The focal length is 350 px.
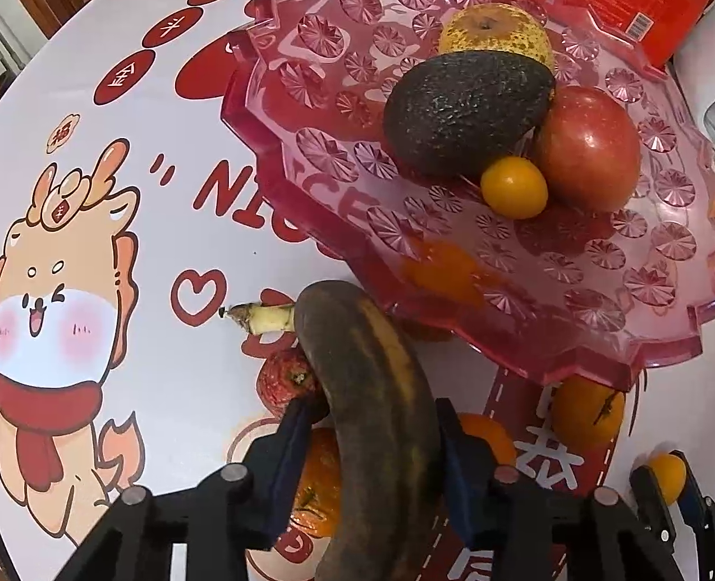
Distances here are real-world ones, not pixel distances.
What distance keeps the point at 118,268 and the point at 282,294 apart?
99mm

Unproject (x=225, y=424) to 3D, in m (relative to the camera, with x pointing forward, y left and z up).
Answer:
(0.143, 0.062, -0.061)

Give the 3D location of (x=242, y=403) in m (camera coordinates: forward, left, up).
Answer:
(0.146, 0.053, -0.051)

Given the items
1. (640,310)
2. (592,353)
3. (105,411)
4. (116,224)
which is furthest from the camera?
(116,224)

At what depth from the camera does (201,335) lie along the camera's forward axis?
152 millimetres

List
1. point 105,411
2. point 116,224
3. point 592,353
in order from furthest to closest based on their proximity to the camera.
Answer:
point 116,224, point 105,411, point 592,353

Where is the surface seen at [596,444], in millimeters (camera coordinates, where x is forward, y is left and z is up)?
(119, -111, -68)

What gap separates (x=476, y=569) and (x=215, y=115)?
0.299 meters

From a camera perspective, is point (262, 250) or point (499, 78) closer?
point (499, 78)

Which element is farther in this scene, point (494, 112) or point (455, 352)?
point (455, 352)

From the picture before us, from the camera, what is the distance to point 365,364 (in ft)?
0.314

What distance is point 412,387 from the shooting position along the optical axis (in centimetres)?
9.4

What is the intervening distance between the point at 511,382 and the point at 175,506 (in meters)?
0.149

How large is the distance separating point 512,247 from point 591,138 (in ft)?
0.220

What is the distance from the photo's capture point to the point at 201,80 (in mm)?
189

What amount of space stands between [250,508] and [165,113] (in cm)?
23.1

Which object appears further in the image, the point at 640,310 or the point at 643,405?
the point at 643,405

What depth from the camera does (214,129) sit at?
7.04 inches

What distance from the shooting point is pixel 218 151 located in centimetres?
17.5

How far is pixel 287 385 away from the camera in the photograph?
0.121m

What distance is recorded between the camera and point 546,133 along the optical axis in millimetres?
131

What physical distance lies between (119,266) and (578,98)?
9.83 inches

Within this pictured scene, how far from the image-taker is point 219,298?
15.6 centimetres
